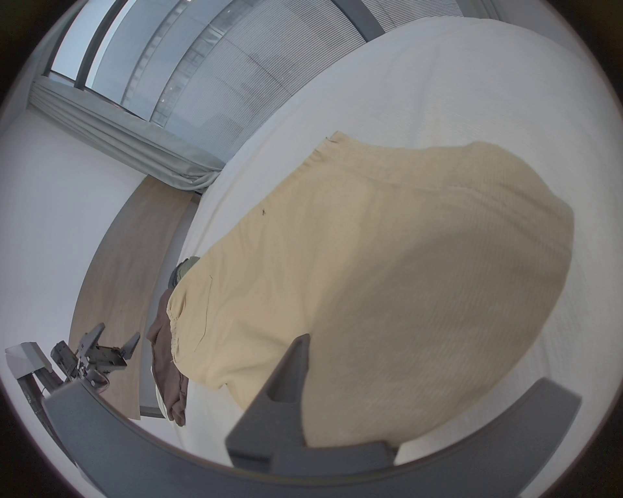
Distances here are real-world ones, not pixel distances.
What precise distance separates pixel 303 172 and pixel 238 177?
0.434m

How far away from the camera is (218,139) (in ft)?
3.171

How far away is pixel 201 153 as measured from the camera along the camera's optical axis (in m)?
0.937

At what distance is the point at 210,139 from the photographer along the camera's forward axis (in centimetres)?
94.9

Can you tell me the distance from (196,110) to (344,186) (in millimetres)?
1312

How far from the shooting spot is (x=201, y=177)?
3.323 feet

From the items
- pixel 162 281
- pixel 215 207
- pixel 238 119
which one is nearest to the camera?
pixel 215 207

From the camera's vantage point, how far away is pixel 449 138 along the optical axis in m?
0.097

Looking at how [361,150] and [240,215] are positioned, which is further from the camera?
[240,215]

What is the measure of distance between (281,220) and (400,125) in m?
0.163

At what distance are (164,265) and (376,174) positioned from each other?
1116 mm

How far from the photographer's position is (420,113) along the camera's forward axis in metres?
0.125

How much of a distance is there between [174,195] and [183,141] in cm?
38.4

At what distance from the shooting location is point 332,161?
159mm

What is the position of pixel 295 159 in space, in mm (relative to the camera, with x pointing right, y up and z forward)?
(-25, 152, 263)

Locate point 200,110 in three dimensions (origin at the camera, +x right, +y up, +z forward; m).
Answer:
(-0.715, 0.904, 0.776)

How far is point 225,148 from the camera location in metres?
1.032

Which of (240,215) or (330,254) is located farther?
(240,215)

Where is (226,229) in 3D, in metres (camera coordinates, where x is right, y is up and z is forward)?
(-0.189, 0.045, 0.356)

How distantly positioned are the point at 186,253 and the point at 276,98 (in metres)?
1.049

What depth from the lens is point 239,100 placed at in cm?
79.8

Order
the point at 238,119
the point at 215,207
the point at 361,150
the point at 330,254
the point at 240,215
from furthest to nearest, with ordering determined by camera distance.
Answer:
the point at 238,119 > the point at 215,207 > the point at 240,215 > the point at 361,150 > the point at 330,254

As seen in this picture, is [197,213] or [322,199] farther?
[197,213]
